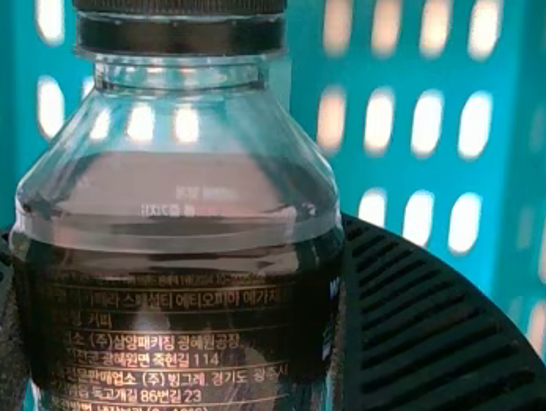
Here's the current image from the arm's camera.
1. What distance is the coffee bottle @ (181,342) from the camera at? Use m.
About 0.097 m.
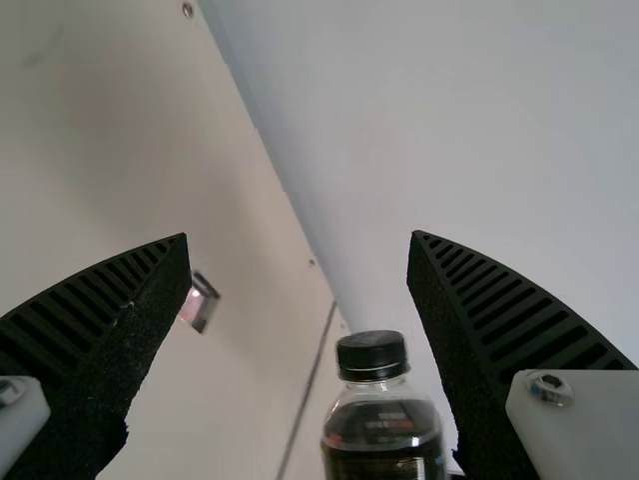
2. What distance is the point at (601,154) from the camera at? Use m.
About 0.467 m.
